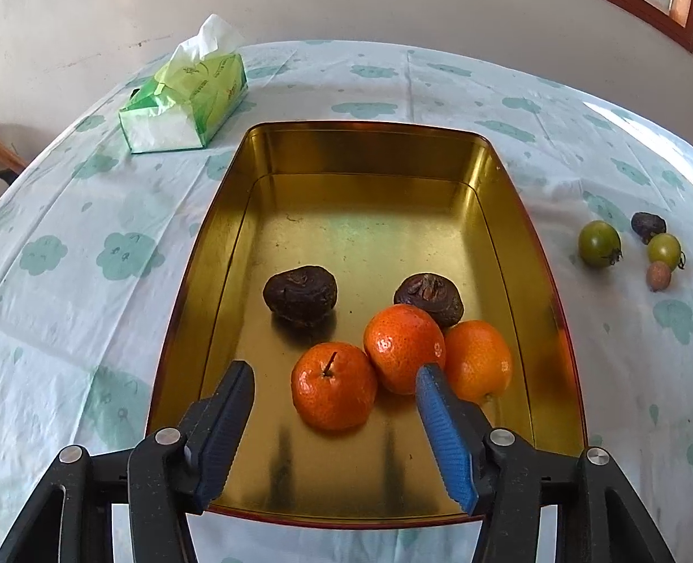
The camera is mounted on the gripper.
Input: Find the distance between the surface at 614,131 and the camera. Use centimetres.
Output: about 37.9 cm
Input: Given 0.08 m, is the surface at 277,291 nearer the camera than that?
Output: nope
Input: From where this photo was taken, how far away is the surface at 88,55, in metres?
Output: about 0.755 m
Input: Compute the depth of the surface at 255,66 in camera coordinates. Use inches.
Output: about 16.6 in
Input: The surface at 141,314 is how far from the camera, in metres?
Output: about 0.190 m
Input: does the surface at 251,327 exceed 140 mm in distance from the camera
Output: yep
